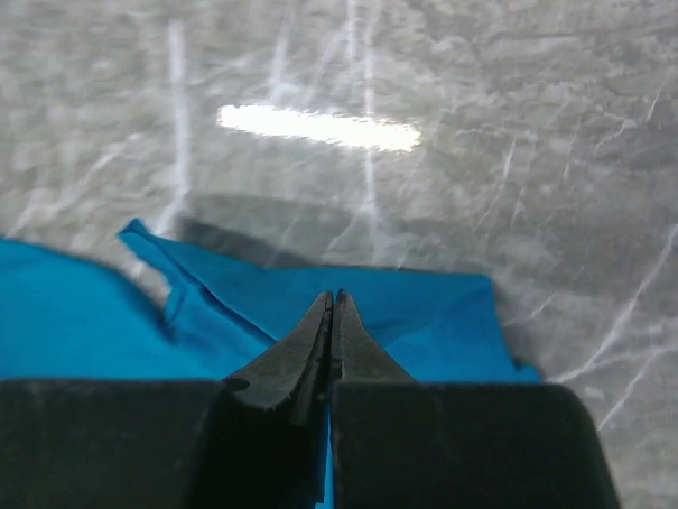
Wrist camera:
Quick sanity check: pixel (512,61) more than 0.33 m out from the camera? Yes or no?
No
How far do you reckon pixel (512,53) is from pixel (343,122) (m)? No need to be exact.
0.08
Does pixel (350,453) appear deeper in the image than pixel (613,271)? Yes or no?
No
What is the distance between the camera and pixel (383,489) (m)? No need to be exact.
0.03
